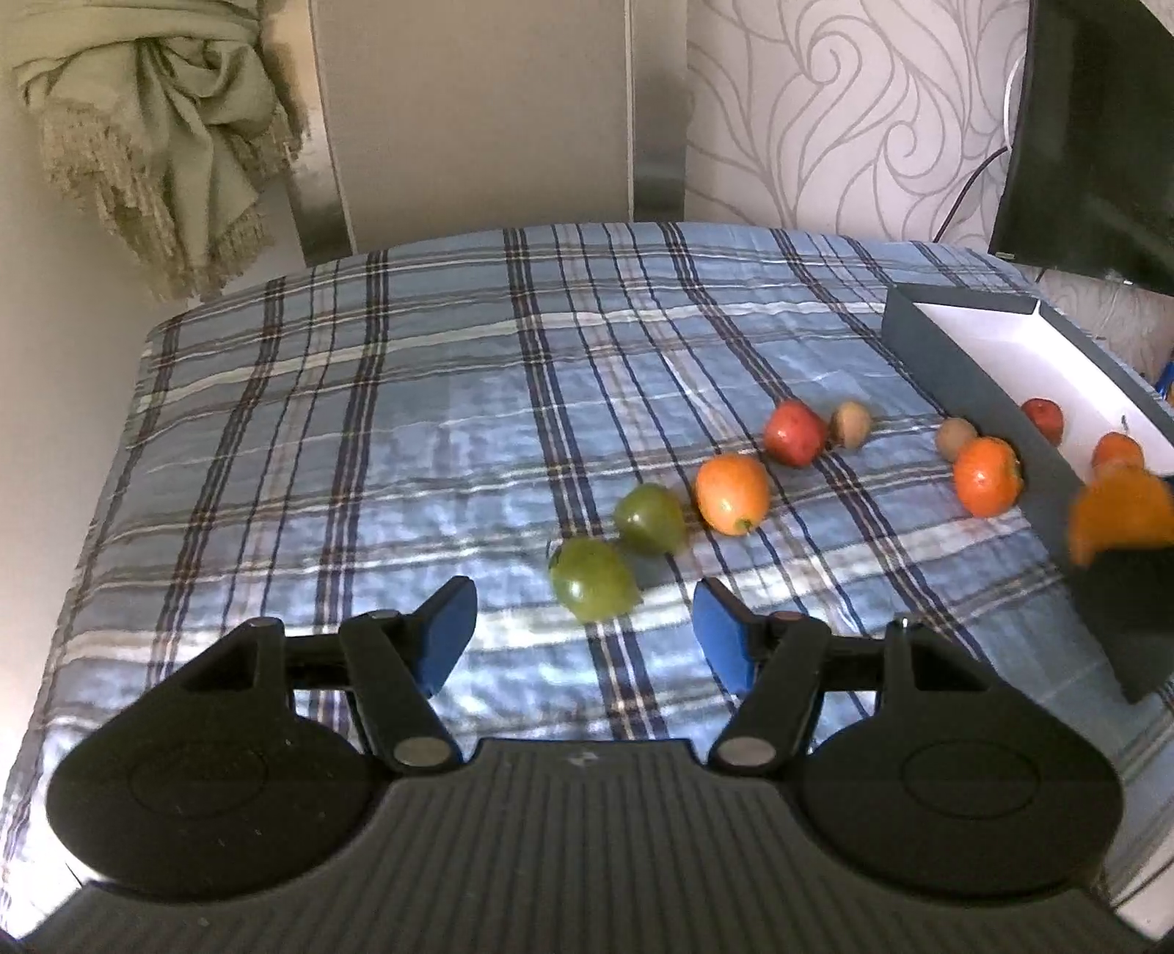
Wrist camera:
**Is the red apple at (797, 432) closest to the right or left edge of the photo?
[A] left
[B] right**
B

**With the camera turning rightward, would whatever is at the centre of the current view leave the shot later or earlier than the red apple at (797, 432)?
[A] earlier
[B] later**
A

